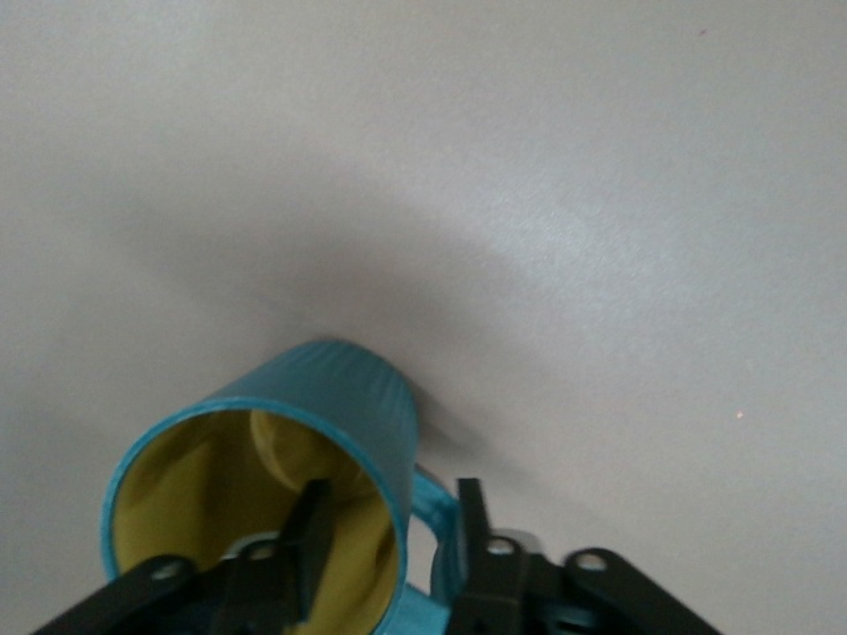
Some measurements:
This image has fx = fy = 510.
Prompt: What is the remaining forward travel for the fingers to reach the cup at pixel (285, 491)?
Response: I'd say 55mm.

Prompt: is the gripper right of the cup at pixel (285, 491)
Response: yes

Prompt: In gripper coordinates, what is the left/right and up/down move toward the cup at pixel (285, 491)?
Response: Move the gripper 50mm left and 21mm down.

